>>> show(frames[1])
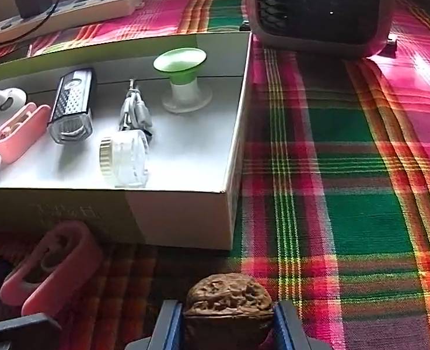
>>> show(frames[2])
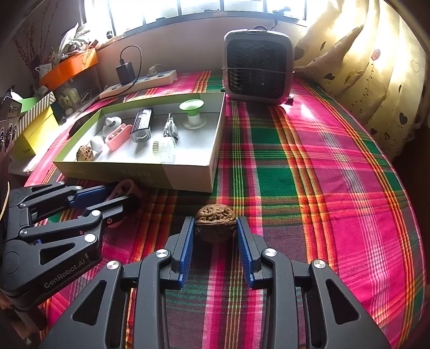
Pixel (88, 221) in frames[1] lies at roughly 0.14 meters from the camera.
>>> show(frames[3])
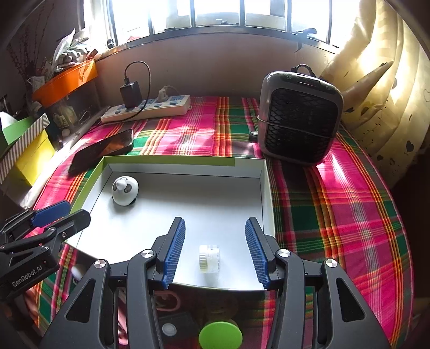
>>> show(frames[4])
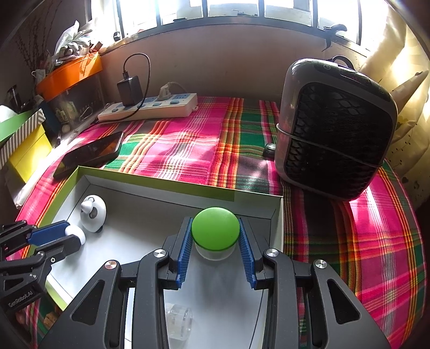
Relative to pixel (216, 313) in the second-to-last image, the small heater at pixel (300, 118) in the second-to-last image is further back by 0.08 meters.
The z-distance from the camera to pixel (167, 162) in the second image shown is 0.17 meters.
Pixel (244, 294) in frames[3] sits 0.13 meters from the camera.
